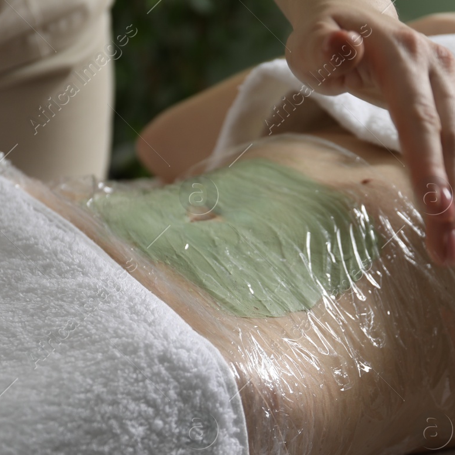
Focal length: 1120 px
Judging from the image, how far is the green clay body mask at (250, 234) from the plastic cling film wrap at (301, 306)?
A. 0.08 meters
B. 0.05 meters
A
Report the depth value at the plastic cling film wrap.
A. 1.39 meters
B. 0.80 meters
B
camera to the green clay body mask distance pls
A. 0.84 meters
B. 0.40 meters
A
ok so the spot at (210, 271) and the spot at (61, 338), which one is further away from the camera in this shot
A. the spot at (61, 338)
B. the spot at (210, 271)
B
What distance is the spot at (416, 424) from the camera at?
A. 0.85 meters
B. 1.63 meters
A
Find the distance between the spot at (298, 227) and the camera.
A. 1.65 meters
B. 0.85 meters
B
